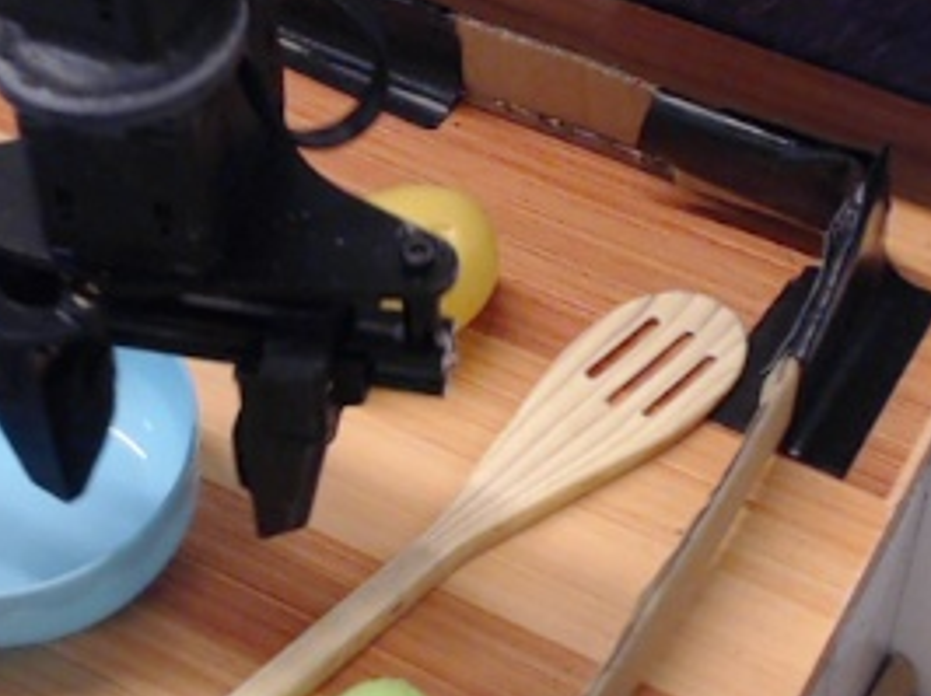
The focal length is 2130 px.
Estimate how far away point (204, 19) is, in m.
0.309
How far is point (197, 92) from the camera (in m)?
0.304
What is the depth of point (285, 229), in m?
0.344
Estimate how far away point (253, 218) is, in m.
0.346
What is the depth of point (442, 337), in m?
0.351
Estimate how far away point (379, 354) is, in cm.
35.0
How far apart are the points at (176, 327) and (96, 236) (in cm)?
3.0
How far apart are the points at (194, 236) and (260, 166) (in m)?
0.029
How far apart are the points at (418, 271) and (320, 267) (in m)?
0.016
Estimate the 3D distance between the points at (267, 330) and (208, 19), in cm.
6.4
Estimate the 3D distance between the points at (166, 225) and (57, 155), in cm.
2.0
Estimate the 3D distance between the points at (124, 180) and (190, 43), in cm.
2.7
